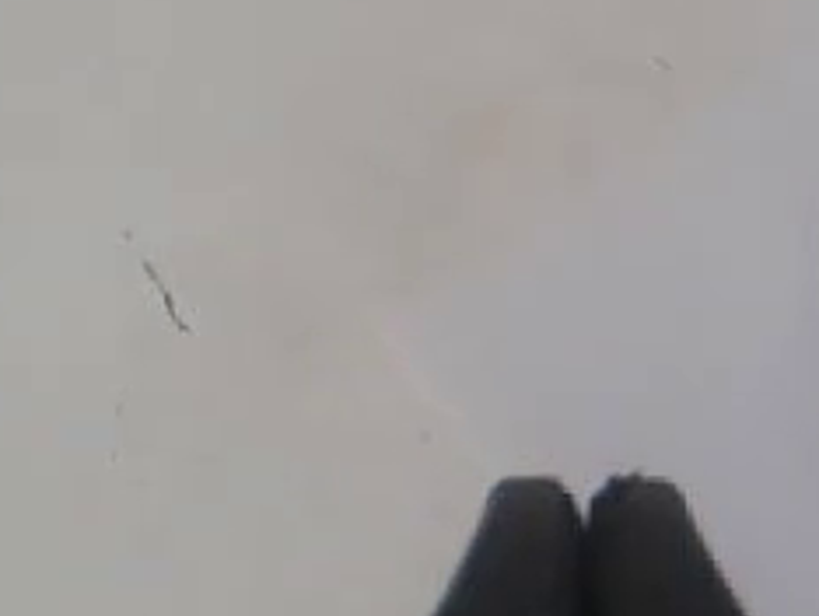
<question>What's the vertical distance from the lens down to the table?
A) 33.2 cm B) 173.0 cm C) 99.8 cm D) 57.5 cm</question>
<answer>A) 33.2 cm</answer>
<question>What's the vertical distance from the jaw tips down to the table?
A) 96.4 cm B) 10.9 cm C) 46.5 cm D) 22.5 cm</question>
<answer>D) 22.5 cm</answer>
